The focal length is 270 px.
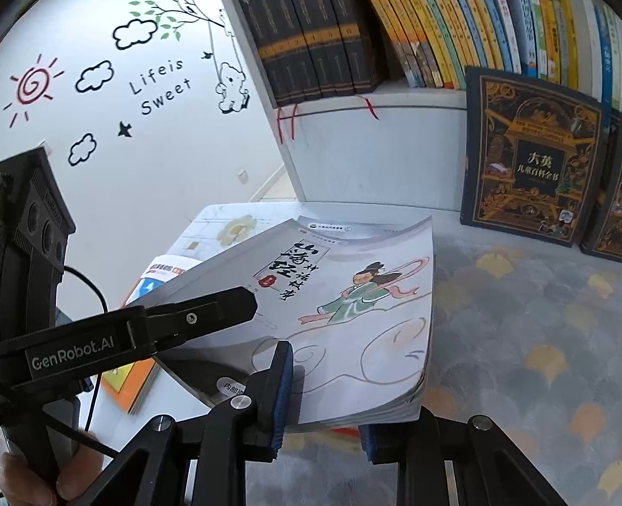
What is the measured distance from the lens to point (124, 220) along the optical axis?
1.137 metres

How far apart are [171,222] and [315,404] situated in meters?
1.595

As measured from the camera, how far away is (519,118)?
0.702 feet

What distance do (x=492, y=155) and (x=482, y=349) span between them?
23.5 centimetres

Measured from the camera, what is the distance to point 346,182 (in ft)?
1.436

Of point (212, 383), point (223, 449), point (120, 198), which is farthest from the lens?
point (120, 198)

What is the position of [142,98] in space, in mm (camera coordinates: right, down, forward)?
(-917, -878, 1072)

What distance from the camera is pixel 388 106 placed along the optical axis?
314 mm

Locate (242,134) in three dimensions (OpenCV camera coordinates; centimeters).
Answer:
(-52.0, -91.8, 185.5)

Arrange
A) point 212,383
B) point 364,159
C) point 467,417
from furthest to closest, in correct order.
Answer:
point 364,159 > point 467,417 > point 212,383

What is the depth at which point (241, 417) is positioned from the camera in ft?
0.204

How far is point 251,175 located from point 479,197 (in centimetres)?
192.8

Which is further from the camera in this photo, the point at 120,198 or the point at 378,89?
the point at 120,198

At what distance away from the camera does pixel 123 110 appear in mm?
988

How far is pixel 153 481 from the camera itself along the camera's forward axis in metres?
0.035

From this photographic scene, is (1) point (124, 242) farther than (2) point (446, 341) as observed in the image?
Yes

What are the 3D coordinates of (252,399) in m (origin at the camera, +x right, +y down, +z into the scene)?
(-0.018, 0.044, 0.072)

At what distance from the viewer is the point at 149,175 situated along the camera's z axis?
4.065ft

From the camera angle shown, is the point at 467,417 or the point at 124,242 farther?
the point at 124,242

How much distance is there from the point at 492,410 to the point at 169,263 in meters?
0.538

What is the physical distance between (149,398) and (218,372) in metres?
0.288

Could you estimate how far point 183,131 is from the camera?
137.9 cm

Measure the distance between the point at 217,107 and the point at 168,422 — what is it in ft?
6.417
